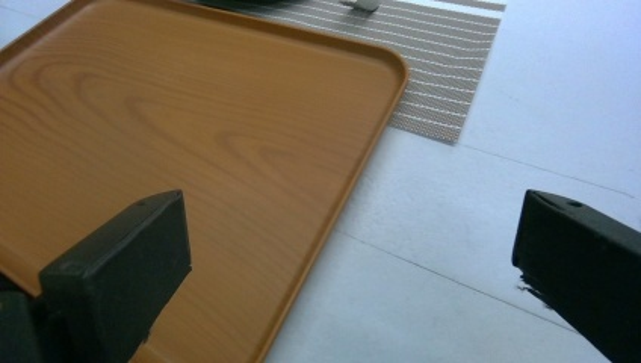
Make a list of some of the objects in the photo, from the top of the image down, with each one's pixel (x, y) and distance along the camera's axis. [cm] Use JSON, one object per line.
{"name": "gray striped placemat", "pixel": [445, 44], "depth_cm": 27.9}
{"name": "brown wooden tray", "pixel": [266, 130], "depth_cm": 24.4}

